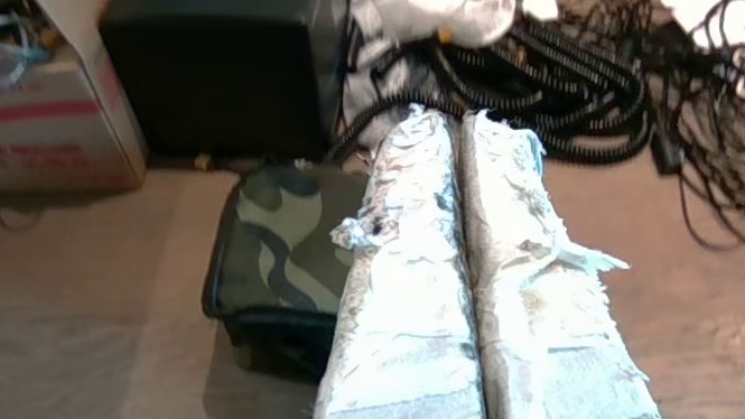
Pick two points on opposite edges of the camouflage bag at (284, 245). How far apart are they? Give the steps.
True size: about 23.6 cm
Opposite edges: (254, 370), (303, 168)
Size in the image = sqrt((303 - 254)^2 + (370 - 168)^2) = 208 px
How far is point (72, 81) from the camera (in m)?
0.836
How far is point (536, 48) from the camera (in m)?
1.049
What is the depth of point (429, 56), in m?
1.054
